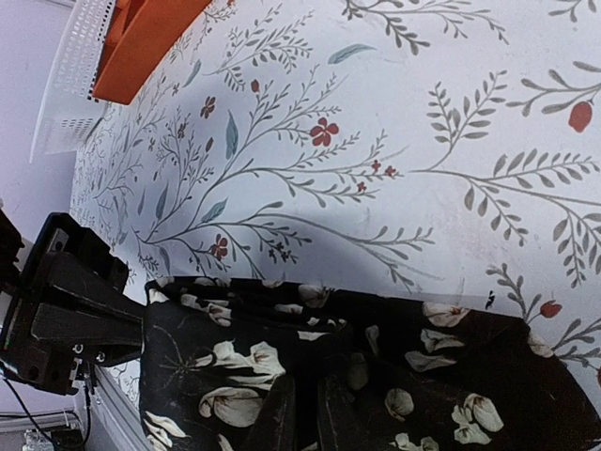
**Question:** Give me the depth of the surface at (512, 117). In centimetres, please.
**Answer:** about 8.5cm

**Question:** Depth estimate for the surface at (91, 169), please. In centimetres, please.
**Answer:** about 43.4cm

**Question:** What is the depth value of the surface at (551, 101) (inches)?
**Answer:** about 3.0in

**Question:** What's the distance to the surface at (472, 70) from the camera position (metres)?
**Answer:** about 0.094m

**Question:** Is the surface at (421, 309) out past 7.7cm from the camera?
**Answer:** yes

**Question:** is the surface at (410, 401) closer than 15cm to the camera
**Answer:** yes

